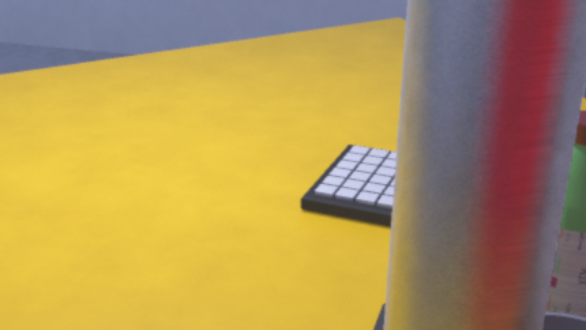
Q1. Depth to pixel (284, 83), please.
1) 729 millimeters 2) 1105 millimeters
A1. 2) 1105 millimeters

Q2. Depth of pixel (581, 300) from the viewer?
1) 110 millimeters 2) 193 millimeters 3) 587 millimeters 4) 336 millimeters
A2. 3) 587 millimeters

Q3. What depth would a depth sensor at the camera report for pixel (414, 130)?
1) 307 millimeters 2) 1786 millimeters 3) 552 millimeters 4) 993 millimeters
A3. 1) 307 millimeters

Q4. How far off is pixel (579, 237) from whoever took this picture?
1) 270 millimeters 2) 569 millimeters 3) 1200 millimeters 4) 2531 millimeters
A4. 2) 569 millimeters

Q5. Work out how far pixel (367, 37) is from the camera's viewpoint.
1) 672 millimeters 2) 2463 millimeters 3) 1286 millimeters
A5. 3) 1286 millimeters

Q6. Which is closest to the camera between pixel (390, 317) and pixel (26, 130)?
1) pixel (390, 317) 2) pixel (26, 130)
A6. 1) pixel (390, 317)

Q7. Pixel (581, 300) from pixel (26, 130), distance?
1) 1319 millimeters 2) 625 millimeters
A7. 2) 625 millimeters

